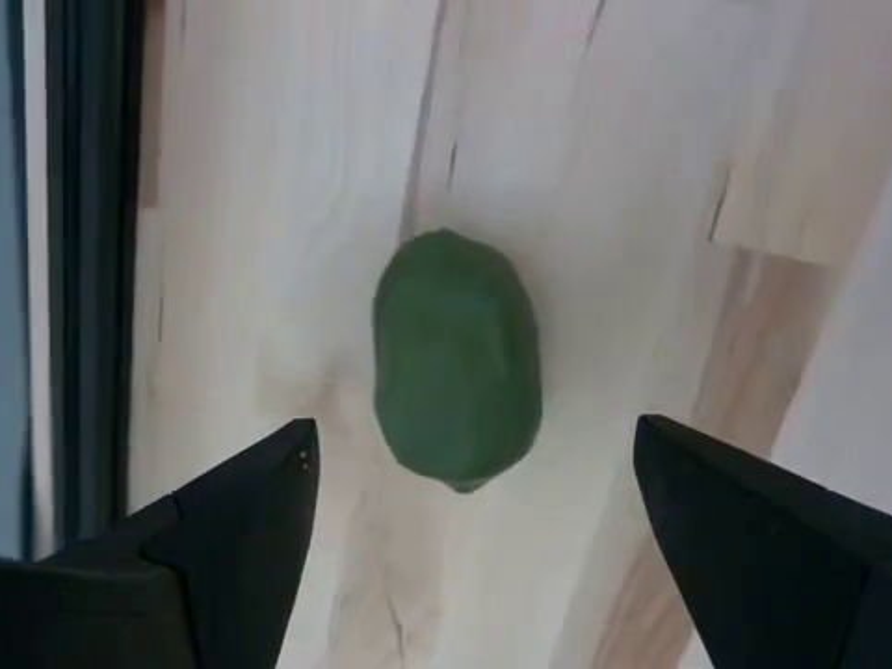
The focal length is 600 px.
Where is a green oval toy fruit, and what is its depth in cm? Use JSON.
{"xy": [456, 359], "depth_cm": 15.5}
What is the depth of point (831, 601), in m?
0.062
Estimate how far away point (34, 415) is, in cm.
24.4
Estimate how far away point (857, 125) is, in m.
0.160
